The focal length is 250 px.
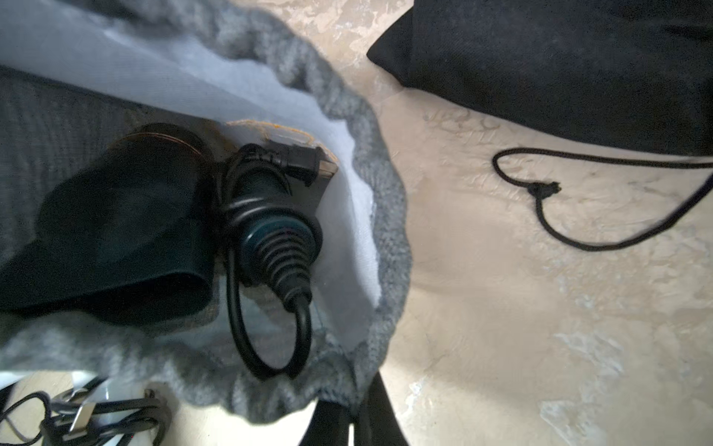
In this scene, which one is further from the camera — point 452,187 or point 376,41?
point 376,41

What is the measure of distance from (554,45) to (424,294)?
0.492 feet

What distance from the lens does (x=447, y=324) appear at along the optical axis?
0.529ft

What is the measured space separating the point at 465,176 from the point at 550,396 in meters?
0.132

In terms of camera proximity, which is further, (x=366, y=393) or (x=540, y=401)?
(x=540, y=401)

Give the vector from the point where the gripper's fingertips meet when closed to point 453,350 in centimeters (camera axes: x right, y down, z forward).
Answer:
(6.3, 2.5, 6.2)

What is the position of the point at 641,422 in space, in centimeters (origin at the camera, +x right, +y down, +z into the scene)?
(15.1, 9.8, 13.1)

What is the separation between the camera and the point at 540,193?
0.162m

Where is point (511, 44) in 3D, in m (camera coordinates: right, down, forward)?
(0.091, -0.094, 0.143)

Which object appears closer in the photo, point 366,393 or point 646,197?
point 366,393

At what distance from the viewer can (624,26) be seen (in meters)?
0.122

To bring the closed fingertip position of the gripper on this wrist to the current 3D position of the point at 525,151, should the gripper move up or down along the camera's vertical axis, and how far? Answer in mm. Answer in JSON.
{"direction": "up", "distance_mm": 96}

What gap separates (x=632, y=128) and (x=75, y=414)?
33.6 centimetres

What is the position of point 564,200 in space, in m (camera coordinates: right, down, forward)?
(0.139, -0.012, 0.164)

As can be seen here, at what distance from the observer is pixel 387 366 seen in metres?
0.162

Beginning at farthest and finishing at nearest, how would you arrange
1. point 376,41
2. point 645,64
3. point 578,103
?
point 376,41 > point 578,103 > point 645,64

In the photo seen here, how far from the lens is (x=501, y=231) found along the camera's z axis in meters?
0.168

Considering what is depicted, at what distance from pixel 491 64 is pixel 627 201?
0.381 ft

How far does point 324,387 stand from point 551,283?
0.510ft

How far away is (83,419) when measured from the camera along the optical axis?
0.141 metres

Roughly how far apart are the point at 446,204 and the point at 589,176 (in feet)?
0.298

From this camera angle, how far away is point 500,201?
0.565 feet

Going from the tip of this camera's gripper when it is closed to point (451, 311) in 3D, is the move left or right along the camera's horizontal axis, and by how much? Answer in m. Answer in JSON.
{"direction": "right", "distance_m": 0.064}

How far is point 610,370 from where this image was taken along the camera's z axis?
0.138 meters

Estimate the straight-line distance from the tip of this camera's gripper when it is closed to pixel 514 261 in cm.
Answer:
12.6

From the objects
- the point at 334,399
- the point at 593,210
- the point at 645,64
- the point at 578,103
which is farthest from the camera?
the point at 593,210

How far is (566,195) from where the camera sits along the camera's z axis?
164 mm
